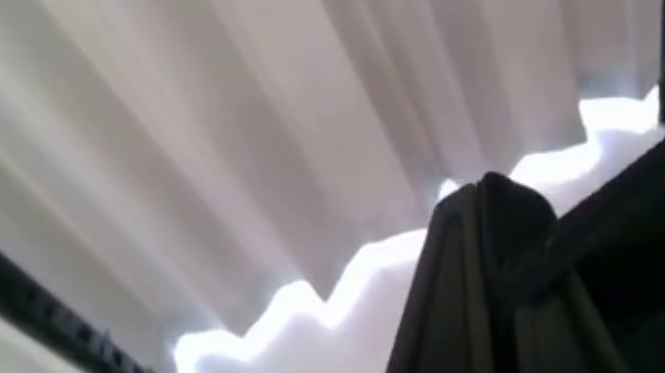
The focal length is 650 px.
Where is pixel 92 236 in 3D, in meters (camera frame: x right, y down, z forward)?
(-0.411, 0.090, 1.207)

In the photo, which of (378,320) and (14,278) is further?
(378,320)

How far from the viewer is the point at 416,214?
1422 millimetres

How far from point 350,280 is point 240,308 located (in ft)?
0.776

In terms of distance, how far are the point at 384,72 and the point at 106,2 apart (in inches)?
18.85

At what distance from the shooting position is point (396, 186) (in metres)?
1.374

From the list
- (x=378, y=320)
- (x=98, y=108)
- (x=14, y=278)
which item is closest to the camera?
(x=14, y=278)

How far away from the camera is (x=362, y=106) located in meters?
1.231

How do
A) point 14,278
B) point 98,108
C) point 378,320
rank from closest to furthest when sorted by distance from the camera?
point 14,278 → point 98,108 → point 378,320

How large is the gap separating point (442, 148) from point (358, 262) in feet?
0.987

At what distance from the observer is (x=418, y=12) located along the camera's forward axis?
3.798 ft

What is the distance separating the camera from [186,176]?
47.20 inches

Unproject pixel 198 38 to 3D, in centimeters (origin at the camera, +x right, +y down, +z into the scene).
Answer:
(-20.0, -22.7, 106.1)

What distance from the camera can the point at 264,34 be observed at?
1.097 meters

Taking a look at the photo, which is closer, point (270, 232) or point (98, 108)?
point (98, 108)

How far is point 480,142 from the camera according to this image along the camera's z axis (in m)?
1.371

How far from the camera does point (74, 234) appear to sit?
1.187 meters

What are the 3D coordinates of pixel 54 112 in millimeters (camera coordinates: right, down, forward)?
(-409, -109, 1054)

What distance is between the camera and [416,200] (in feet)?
4.602

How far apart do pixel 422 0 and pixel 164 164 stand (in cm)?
52.8

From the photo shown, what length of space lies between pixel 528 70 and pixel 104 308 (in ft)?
3.139

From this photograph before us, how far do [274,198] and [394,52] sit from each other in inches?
14.12
